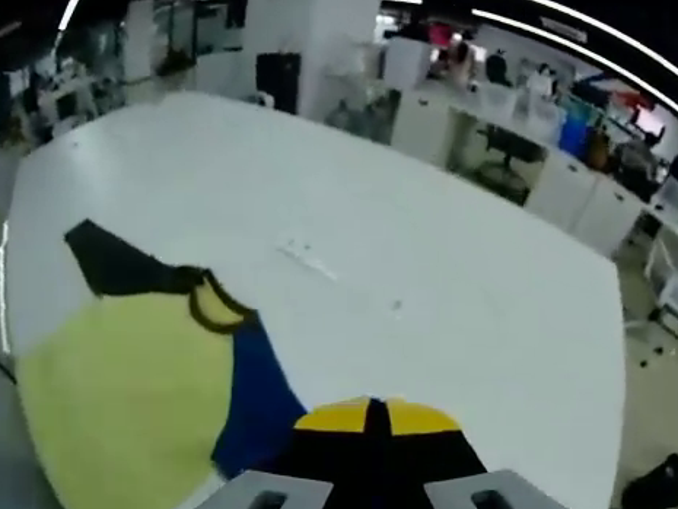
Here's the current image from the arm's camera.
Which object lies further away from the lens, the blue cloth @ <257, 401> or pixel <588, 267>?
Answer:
Pixel <588, 267> lies farther out.
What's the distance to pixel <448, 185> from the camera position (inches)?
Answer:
33.9 in, roughly.
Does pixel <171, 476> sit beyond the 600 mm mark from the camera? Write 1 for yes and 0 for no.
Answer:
0
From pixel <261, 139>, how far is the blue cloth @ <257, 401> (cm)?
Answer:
approx 87.9 cm
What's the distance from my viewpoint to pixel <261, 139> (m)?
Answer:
Depth: 0.992 m.
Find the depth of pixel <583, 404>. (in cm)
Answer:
The depth is 34.7 cm.
